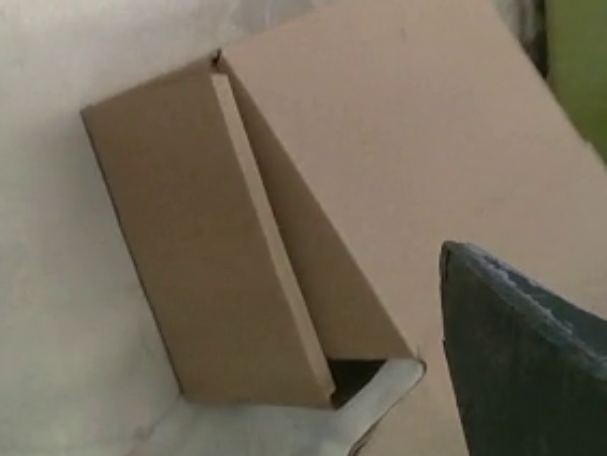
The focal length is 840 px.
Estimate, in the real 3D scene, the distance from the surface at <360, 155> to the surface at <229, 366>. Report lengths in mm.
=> They're about 68 millimetres apart.
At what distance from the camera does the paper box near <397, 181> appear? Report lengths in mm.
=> It's about 238 millimetres away.
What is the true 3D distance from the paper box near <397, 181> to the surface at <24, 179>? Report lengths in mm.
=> It comes to 101 millimetres.
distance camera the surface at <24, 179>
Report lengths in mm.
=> Roughly 212 millimetres from the viewpoint.
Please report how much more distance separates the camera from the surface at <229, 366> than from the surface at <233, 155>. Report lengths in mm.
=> Estimated 31 millimetres.
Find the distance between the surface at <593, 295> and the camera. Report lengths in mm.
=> Depth: 291 millimetres.
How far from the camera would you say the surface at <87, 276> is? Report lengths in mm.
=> 226 millimetres or so.
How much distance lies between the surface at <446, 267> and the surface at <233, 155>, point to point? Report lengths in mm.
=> It's about 76 millimetres.
